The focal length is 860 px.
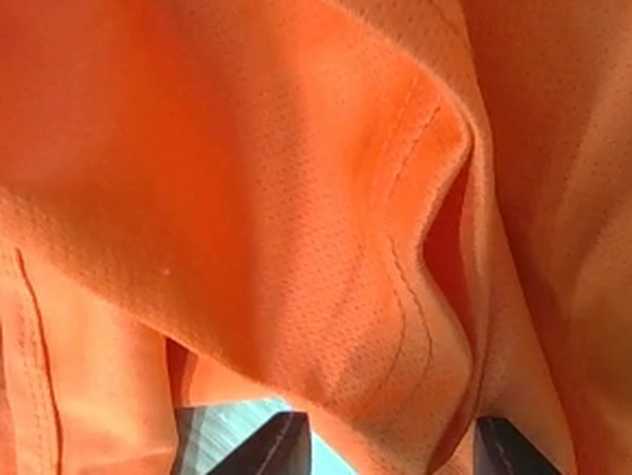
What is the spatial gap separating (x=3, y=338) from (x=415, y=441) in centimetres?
13.6

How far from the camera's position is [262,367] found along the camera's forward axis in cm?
15.5

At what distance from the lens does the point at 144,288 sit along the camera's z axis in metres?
0.137

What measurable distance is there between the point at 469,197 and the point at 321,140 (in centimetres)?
3.4

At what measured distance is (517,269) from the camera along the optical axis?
5.15 inches

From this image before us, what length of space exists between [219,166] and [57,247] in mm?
33

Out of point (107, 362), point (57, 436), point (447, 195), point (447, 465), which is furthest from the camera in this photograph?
point (57, 436)

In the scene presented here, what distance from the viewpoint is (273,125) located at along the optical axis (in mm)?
146

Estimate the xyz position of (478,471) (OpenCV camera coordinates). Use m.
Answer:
(0.025, 0.036, 0.127)

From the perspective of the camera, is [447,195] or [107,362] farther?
[107,362]

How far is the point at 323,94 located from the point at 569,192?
41 mm

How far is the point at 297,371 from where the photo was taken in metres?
0.151

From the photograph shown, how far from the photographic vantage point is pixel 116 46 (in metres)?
0.142

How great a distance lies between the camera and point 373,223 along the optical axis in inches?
5.10

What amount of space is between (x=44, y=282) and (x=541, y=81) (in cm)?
14.1

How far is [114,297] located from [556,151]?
7.0 centimetres

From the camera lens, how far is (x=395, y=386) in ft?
0.447

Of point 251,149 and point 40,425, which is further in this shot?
point 40,425

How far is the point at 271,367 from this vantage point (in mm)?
154

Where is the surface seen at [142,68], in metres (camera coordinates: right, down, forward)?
(-0.027, -0.027, 0.143)

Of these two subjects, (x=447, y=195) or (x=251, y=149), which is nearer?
(x=447, y=195)

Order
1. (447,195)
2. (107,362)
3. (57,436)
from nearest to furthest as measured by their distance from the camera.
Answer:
(447,195) → (107,362) → (57,436)

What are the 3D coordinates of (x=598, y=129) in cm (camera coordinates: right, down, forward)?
(4.0, -1.5, 11.9)
